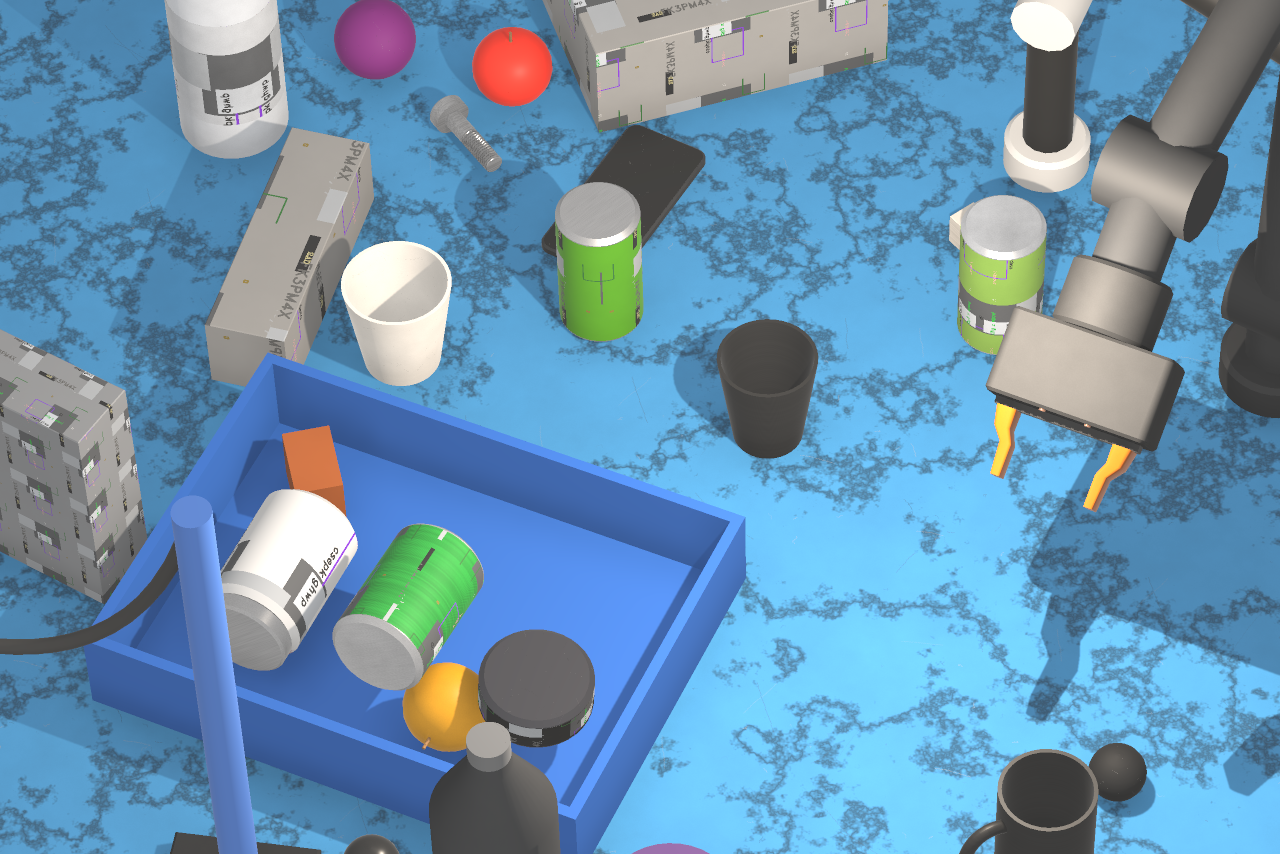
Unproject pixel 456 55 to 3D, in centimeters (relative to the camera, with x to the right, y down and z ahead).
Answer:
(-15.0, -30.4, 448.8)

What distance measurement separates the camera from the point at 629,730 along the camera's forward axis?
3.97m

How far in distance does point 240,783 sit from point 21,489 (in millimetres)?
349

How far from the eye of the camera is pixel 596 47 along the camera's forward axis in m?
4.36

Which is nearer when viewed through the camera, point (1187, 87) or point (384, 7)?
point (1187, 87)

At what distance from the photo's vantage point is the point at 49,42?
4507 millimetres

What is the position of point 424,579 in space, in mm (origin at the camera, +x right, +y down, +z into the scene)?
(-158, 111, 4003)

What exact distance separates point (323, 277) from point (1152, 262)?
2.523ft

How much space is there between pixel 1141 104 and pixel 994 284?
309mm

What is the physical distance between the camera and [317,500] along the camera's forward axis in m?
4.10

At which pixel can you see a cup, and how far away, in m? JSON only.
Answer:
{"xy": [767, 385], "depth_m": 4.231}

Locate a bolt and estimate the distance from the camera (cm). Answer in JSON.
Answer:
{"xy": [457, 123], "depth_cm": 441.1}

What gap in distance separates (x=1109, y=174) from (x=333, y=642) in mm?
674

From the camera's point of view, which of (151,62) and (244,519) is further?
(151,62)

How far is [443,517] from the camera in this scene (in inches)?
164.64

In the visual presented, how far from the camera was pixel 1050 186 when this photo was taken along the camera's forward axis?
4.37m

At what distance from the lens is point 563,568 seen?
4.15 metres

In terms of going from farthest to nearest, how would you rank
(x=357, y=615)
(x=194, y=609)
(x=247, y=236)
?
1. (x=247, y=236)
2. (x=357, y=615)
3. (x=194, y=609)

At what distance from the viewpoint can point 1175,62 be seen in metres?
4.47
